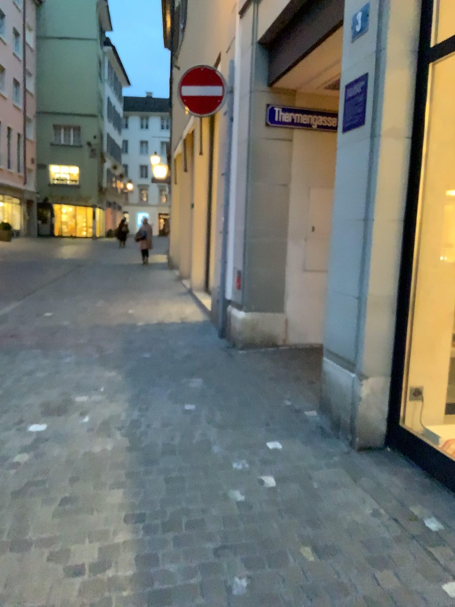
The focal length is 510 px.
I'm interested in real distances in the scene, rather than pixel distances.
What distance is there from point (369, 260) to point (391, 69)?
3.34 feet

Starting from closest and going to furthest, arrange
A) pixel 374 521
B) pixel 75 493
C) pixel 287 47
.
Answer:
pixel 374 521, pixel 75 493, pixel 287 47

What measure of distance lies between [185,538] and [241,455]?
813 millimetres

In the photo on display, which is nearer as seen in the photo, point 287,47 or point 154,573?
point 154,573

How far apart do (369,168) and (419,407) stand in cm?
141

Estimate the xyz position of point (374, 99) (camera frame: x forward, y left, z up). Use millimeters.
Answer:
(2762, -803, 1070)

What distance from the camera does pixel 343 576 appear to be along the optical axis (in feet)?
6.15

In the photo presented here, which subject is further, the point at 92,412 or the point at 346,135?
the point at 92,412

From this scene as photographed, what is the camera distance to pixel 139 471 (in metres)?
2.64

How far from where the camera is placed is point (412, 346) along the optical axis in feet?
9.61

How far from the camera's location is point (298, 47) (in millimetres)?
4098

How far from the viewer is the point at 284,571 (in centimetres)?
190

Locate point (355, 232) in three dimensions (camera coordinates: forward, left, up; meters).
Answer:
(3.03, -0.77, 0.38)

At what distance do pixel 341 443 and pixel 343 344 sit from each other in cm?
59

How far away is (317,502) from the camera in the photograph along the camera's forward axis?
2.38 meters

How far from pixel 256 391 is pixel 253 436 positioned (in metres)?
0.87

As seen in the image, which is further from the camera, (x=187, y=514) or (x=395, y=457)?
(x=395, y=457)

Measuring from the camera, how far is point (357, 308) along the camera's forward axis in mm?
2994

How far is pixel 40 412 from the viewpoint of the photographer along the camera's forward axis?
345 cm

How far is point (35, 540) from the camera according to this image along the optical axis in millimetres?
2062

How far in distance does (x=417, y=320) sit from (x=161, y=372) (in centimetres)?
230

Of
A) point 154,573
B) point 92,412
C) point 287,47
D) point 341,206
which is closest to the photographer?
point 154,573

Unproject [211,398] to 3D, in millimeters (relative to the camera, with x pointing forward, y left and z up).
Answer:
(3797, 117, -757)
